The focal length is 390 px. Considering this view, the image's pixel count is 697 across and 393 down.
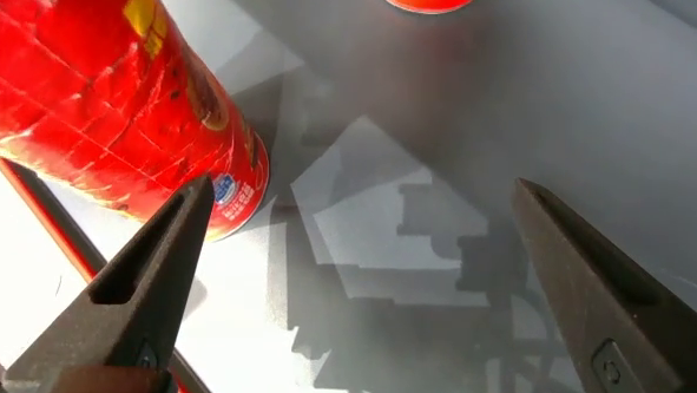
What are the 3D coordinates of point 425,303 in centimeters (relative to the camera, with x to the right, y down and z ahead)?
(3.6, 5.0, 18.2)

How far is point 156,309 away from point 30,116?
0.159 ft

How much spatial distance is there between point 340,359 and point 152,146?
121 millimetres

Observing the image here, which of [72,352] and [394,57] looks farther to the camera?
[394,57]

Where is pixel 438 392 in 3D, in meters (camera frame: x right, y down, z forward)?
(0.039, 0.086, 0.171)

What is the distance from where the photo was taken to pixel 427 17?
0.769 ft

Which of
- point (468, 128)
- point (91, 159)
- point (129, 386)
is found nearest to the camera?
point (129, 386)

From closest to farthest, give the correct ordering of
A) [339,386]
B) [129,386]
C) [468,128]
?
[129,386]
[339,386]
[468,128]

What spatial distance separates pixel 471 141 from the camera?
0.209m

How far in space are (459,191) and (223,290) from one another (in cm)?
12.7

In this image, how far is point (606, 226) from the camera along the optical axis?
0.194 m

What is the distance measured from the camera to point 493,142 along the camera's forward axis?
20.8 centimetres

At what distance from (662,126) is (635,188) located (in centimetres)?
4.1

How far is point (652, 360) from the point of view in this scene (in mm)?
69

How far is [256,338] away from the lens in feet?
0.584

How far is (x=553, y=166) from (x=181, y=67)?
18.3 cm

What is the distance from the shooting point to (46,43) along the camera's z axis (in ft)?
0.233

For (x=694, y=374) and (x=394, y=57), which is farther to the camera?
(x=394, y=57)

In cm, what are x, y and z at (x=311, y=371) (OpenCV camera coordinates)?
(-1.7, 7.9, 17.3)

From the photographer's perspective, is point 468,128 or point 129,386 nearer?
point 129,386

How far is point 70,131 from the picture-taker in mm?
87

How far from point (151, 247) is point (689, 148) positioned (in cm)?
25.6

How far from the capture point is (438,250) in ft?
0.624
